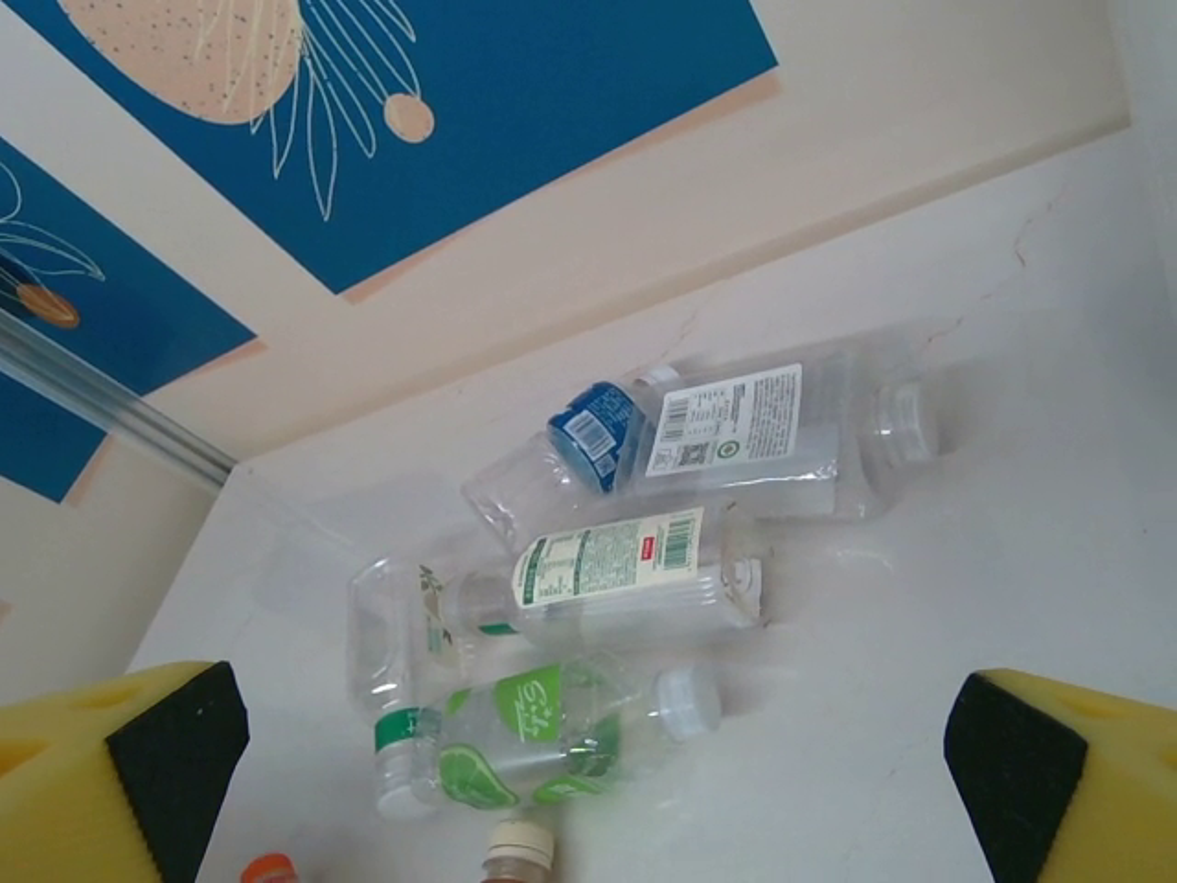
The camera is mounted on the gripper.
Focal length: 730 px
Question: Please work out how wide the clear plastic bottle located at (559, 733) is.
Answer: ~60 mm

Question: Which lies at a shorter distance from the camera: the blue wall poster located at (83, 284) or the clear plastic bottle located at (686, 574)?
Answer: the clear plastic bottle

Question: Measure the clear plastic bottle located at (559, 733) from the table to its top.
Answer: ~57 mm

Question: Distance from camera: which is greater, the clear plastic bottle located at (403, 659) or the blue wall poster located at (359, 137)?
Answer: the blue wall poster

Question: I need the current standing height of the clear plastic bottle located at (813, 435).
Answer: ~52 mm

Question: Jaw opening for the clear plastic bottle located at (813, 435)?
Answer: ~88 mm

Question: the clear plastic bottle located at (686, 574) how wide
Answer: ~63 mm

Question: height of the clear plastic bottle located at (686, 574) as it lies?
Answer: ~66 mm

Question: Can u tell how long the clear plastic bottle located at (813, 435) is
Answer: ~164 mm

